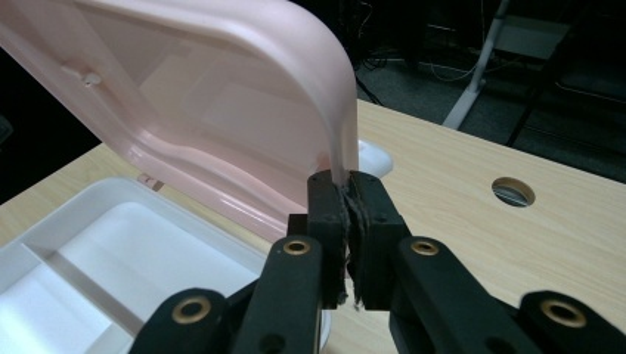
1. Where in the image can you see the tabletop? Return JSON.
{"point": [473, 214]}
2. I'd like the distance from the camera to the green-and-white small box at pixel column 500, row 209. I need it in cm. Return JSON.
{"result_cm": null}
